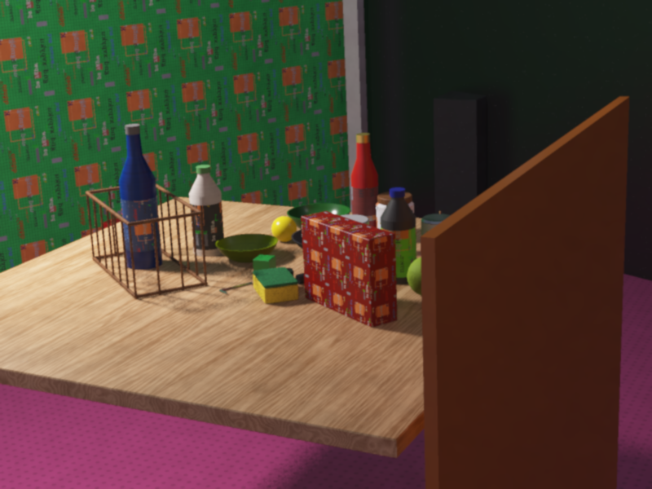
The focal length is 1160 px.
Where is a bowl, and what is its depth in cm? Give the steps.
Location: (246, 246)
Edge pixels: (219, 250), (276, 245)
Apparent size = sqrt((276 - 219)^2 + (250 - 245)^2) = 57 px
Physical size ≈ 12.0 cm
Distance = focal length * physical size / apparent size = 1160 * 12.0 / 57 = 244.2 cm
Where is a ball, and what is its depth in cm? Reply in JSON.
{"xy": [284, 228], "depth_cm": 257.2}
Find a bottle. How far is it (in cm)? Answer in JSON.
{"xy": [211, 212], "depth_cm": 249.3}
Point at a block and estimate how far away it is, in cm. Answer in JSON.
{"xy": [264, 262], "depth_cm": 235.7}
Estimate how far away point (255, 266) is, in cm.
236.7
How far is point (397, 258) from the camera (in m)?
2.266
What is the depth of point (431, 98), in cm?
544.9
